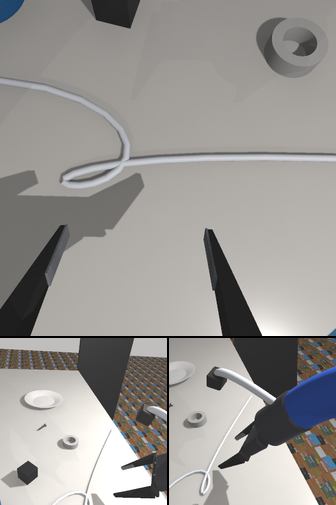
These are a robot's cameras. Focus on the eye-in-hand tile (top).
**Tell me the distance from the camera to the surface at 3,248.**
Around 22.7 centimeters.

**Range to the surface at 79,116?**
The camera is 25.8 centimeters from the surface at 79,116.

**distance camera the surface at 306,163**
Looks like 26.0 centimeters.

